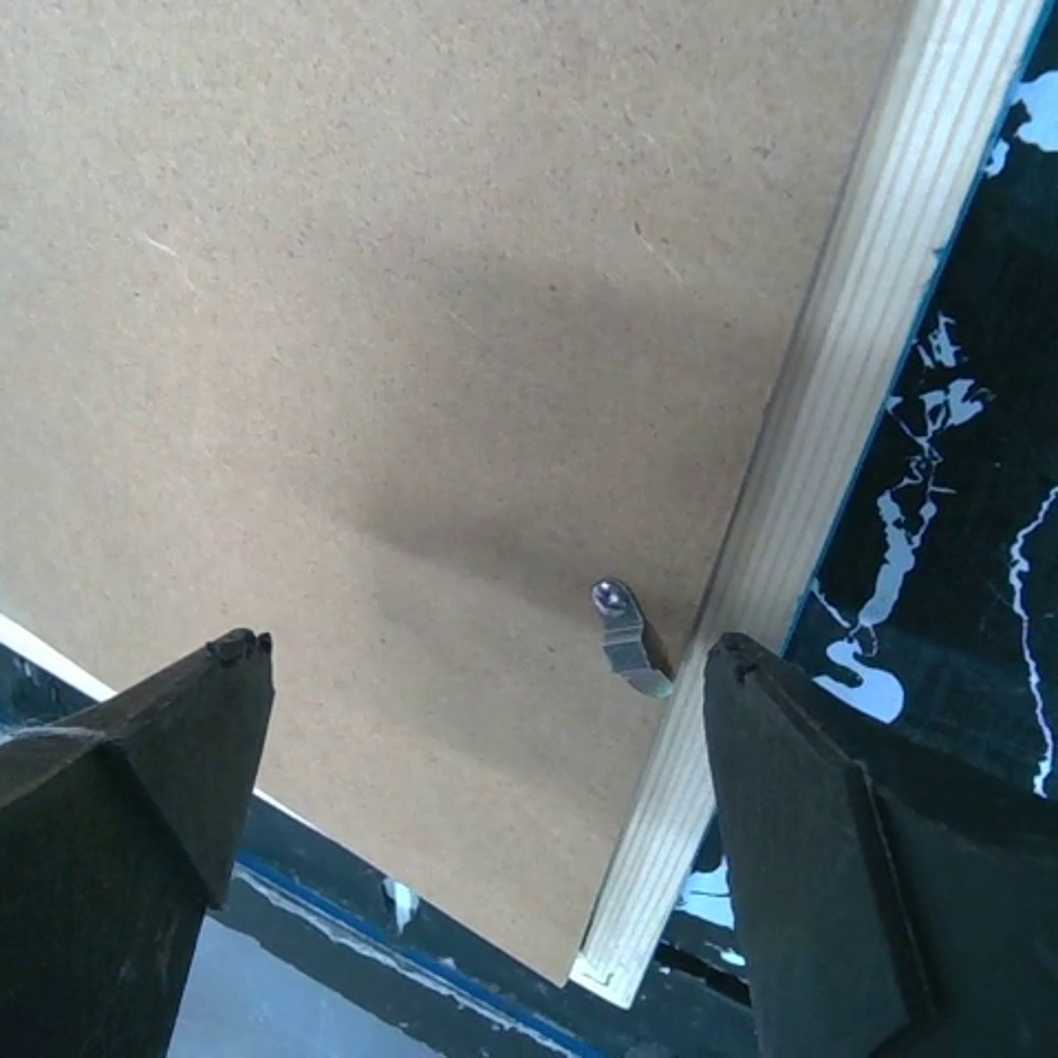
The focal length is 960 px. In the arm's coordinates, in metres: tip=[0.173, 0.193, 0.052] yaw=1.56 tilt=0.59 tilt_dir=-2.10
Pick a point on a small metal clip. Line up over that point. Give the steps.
Small metal clip: pixel (629, 644)
Where the gripper would land: (537, 589)
Error right in the image ~ 0.019 m
Error up in the image ~ -0.003 m
Image right, in the arm's axes = (cos(yaw), sin(yaw)) = (cos(1.56), sin(1.56)) = (0.011, 1.000)
Image up, in the arm's axes = (-sin(yaw), cos(yaw)) = (-1.000, 0.011)
Move = error right * image right + error up * image up = 0.019 * (0.011, 1.000) + (-0.003) * (-1.000, 0.011) = (0.003, 0.019) m
Target = tip + move = (0.173, 0.193) + (0.003, 0.019) = (0.176, 0.212) m
Distance to move = sqrt(0.003**2 + 0.019**2) = 0.019 m
Lined up before the move (within 0.02 m)? 0.019 < 0.02, so yes
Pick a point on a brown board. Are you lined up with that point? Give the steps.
Brown board: pixel (258, 307)
Where the gripper would land: (537, 589)
Error right in the image ~ -0.052 m
Error up in the image ~ 0.040 m
Image right, in the arm's axes = (cos(yaw), sin(yaw)) = (cos(1.56), sin(1.56)) = (0.011, 1.000)
Image up, in the arm's axes = (-sin(yaw), cos(yaw)) = (-1.000, 0.011)
Move = error right * image right + error up * image up = -0.052 * (0.011, 1.000) + 0.040 * (-1.000, 0.011) = (-0.041, -0.052) m
Target = tip + move = (0.173, 0.193) + (-0.041, -0.052) = (0.132, 0.141) m
Distance to move = sqrt((-0.041)**2 + (-0.052)**2) = 0.066 m
Lined up (within 0.02 m)? 0.066 >= 0.02, so no
